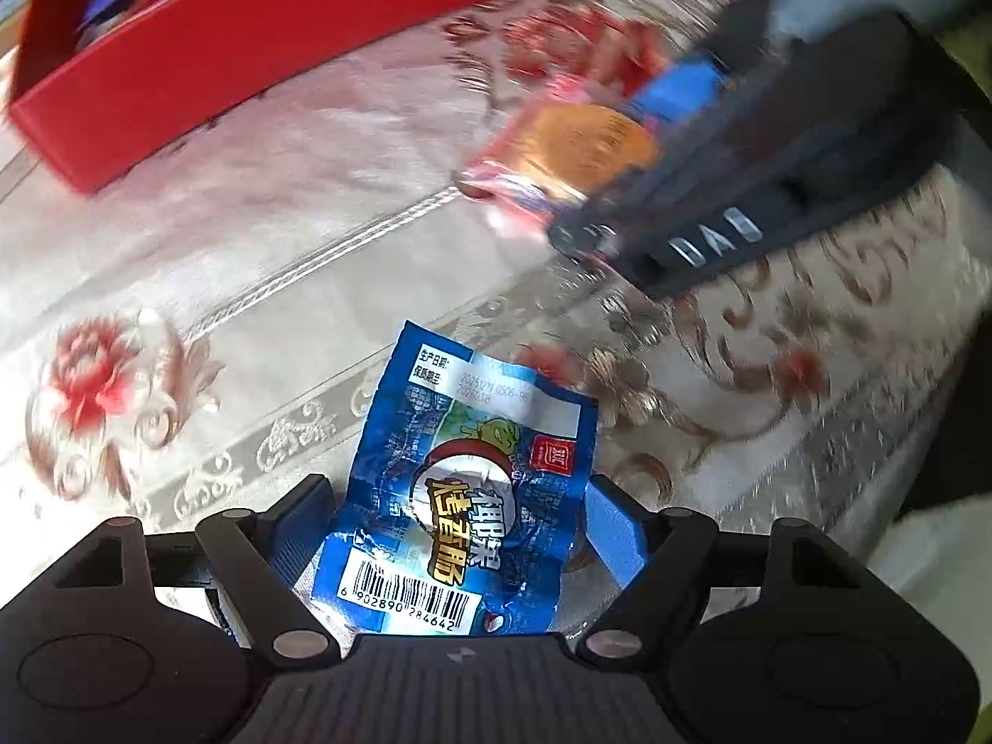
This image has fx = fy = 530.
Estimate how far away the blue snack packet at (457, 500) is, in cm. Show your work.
True size ≈ 6.5 cm
Edges: (352, 464), (572, 540)
Apparent size = √((572 − 352)² + (540 − 464)²) = 233 px
Depth = focal length × true size / apparent size = 530 × 6.5 / 233 = 14.8 cm
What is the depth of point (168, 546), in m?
0.087
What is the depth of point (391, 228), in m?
0.189
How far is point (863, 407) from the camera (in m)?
0.166
